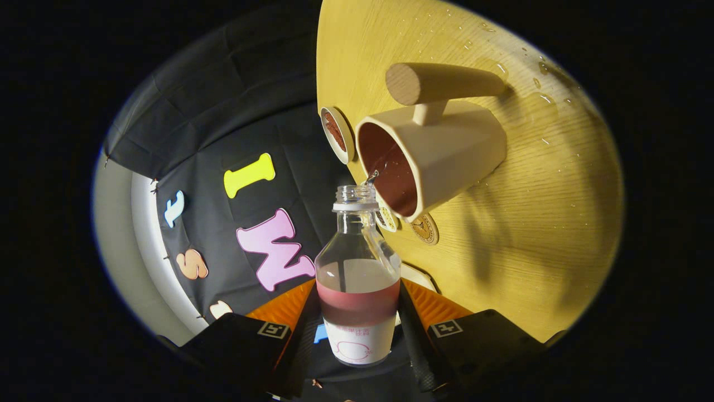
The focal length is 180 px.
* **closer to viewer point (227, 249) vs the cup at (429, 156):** cup at (429, 156)
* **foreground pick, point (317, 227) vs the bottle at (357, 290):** bottle at (357, 290)
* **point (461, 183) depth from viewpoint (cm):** 10.6
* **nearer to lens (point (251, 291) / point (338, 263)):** point (338, 263)
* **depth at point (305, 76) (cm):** 67.4
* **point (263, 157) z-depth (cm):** 79.9
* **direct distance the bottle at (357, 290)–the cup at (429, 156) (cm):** 9.6
